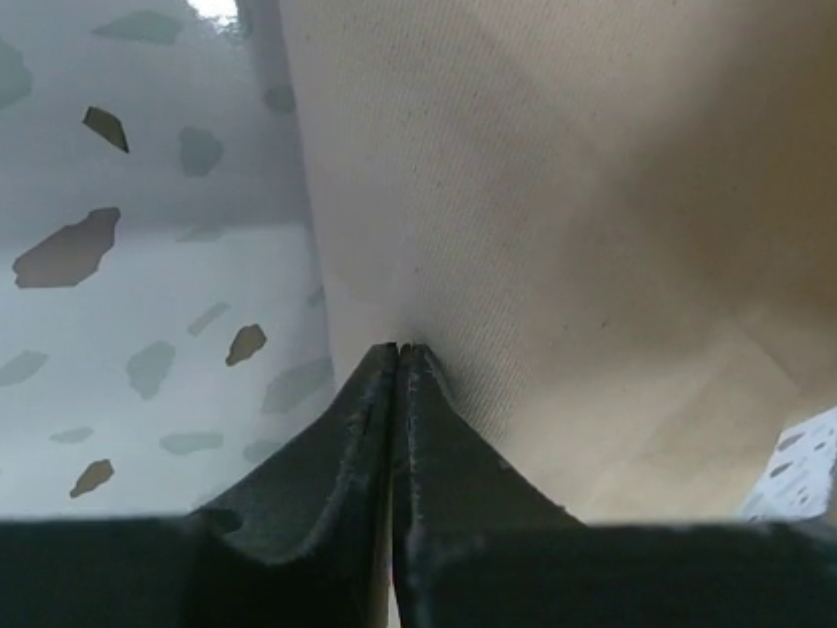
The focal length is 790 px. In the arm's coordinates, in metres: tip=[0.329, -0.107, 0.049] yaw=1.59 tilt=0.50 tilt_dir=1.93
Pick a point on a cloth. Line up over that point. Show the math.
Cloth: at (636, 41)
Going straight down, the gripper lands at: (376, 313)
Offset right in the image ≈ 0.038 m
Offset up in the image ≈ 0.058 m
Image right, in the arm's axes = (cos(yaw), sin(yaw)) = (cos(1.59), sin(1.59)) = (-0.019, 1.000)
Image up, in the arm's axes = (-sin(yaw), cos(yaw)) = (-1.000, -0.019)
Move = offset right * image right + offset up * image up = 0.038 * (-0.019, 1.000) + 0.058 * (-1.000, -0.019) = (-0.059, 0.037) m
Target = tip + move = (0.329, -0.107) + (-0.059, 0.037) = (0.270, -0.070) m
Length of the move = sqrt((-0.059)^2 + 0.037^2) = 0.070 m
Lined up to begin with (within 0.02 m)? 0.070 >= 0.02, so no
